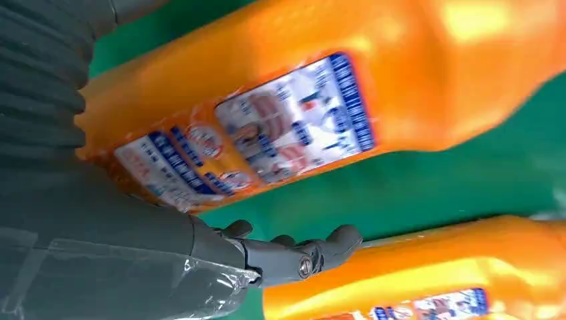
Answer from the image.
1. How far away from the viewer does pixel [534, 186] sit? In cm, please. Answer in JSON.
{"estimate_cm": 17.9}
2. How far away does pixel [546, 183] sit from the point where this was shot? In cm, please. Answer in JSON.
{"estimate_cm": 17.6}
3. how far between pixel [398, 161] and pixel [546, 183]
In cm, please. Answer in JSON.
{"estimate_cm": 9.4}
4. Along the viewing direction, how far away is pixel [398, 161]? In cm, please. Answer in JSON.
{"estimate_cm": 17.4}
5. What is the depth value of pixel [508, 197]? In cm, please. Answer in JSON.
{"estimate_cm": 18.5}
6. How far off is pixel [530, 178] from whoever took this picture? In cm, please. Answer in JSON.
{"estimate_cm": 17.5}
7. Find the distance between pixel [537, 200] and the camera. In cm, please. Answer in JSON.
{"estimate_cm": 18.6}
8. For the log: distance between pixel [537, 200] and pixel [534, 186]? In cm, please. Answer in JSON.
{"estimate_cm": 1.5}
